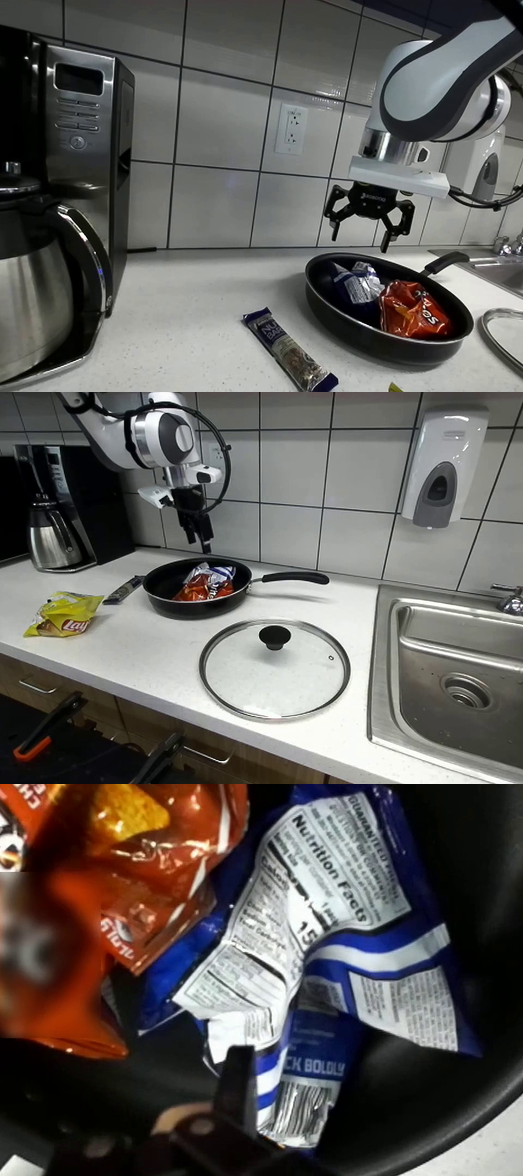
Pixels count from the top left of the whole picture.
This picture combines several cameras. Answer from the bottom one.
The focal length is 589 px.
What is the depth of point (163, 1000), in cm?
23.5
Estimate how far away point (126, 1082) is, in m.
0.280
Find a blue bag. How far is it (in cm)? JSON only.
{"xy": [381, 868], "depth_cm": 20.4}
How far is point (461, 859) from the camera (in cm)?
24.8
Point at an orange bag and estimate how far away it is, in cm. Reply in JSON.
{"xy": [130, 860], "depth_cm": 20.4}
